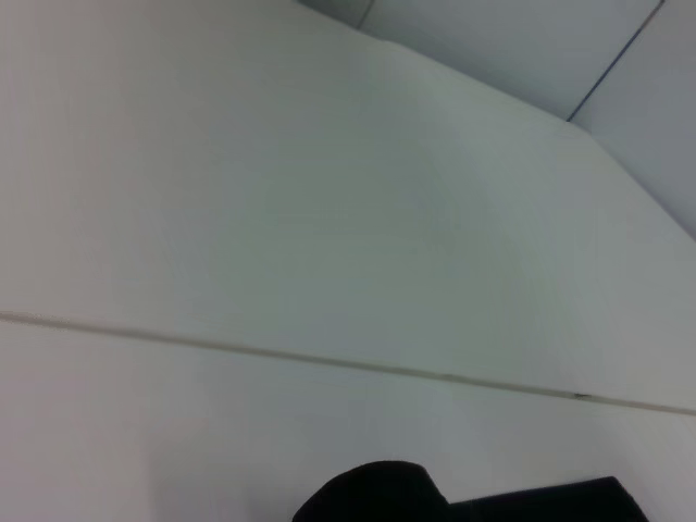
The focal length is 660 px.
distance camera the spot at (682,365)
530 millimetres.
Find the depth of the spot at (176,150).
393 millimetres.
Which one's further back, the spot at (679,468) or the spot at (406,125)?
The spot at (406,125).
